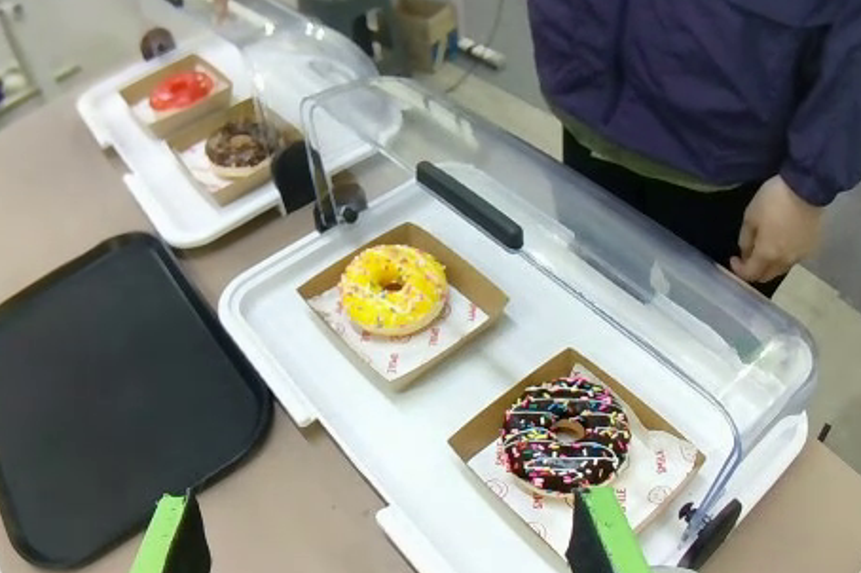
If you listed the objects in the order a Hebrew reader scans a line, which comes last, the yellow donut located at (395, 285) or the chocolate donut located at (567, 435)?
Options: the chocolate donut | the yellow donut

the yellow donut

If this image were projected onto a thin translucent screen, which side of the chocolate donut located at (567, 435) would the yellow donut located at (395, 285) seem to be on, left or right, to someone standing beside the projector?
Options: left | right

left

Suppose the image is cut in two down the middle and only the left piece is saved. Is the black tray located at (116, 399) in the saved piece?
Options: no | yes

yes

